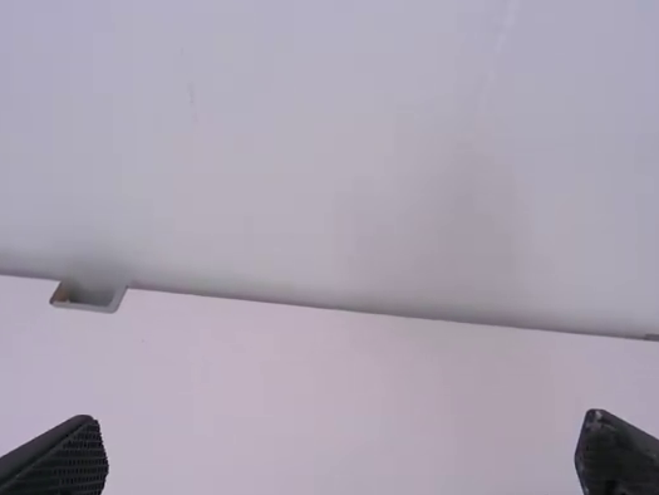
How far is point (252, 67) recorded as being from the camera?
34.3 centimetres

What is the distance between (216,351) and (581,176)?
33.8cm

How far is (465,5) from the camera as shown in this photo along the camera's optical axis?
305mm

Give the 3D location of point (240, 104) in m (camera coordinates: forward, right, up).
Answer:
(0.363, -0.065, 0.104)

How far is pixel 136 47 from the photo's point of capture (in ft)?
1.11

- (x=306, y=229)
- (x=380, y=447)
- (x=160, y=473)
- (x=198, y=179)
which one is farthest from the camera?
(x=306, y=229)

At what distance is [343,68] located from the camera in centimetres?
33.8

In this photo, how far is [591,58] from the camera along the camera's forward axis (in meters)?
0.32

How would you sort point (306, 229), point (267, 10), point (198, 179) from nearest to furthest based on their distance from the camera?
point (267, 10) < point (198, 179) < point (306, 229)

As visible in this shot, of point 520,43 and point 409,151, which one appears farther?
point 409,151

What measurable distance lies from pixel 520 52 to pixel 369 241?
0.640ft

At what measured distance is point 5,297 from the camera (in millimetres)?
467

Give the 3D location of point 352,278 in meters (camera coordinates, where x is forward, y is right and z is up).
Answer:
(0.479, 0.022, -0.030)

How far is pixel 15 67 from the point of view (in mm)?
357

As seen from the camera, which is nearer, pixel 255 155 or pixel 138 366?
pixel 255 155

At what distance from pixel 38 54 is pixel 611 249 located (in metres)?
0.48

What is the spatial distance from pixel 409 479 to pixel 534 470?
0.332 ft

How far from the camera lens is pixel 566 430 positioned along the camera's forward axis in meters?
0.41

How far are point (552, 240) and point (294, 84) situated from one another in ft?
0.84

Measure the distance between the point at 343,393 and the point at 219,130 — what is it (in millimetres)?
238

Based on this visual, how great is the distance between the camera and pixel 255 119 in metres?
0.37

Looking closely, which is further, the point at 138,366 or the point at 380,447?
the point at 138,366

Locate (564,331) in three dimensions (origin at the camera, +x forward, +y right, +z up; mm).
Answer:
(508, 246, -87)
